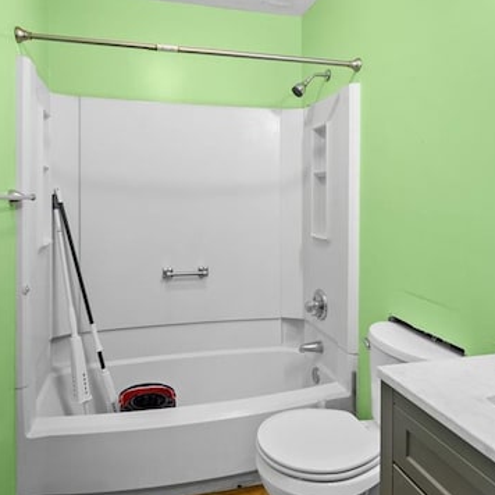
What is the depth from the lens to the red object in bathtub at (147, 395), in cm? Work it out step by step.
Edges: (117, 399), (176, 394)
Real size parallel to the image plane ≈ 31.7 cm
Apparent size = √((176 − 117)² + (399 − 394)²) = 59 px
Focal length ≈ 420 px
Depth = focal length × real size / apparent size = 420 × 31.7 / 59 = 225.7 cm
